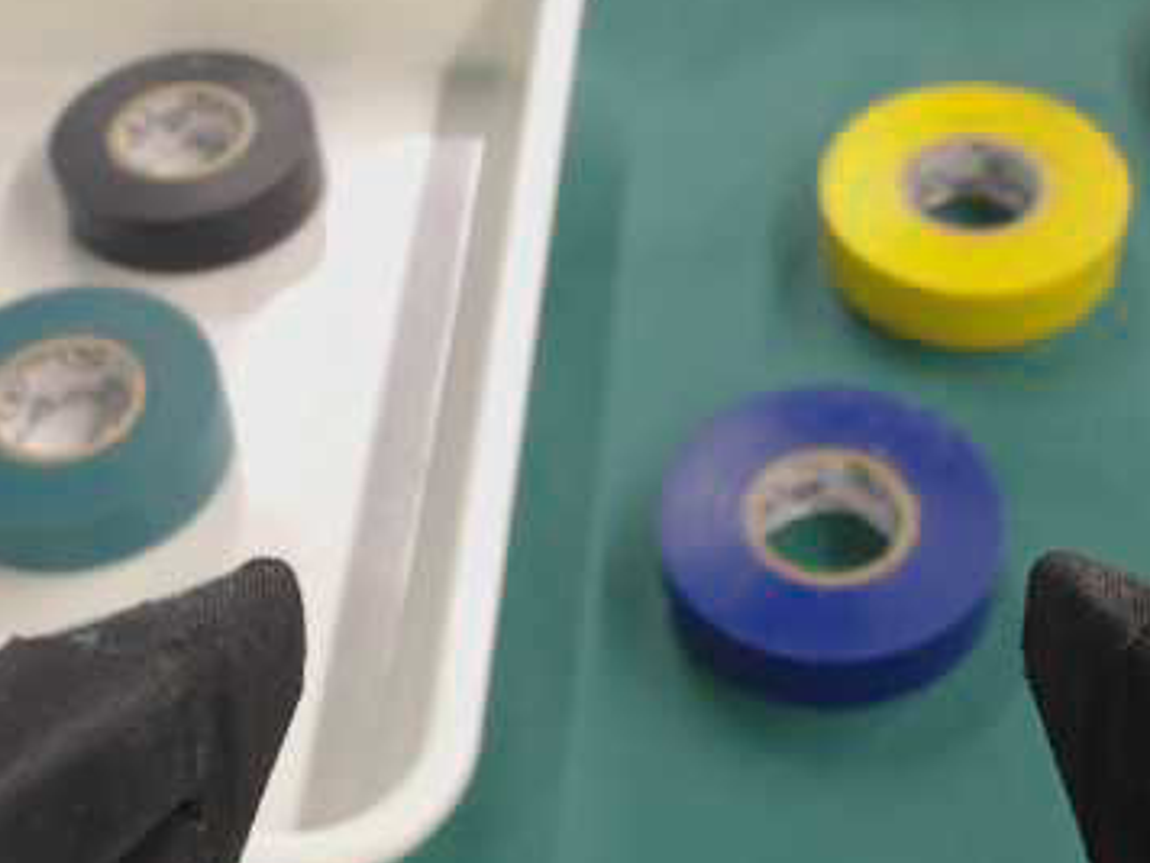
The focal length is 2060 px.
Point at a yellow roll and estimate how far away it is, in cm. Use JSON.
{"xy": [973, 198], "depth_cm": 52.3}
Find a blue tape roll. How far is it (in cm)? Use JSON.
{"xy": [809, 635], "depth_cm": 42.2}
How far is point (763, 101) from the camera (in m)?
0.55
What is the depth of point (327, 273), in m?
0.52
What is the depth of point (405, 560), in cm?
46.0
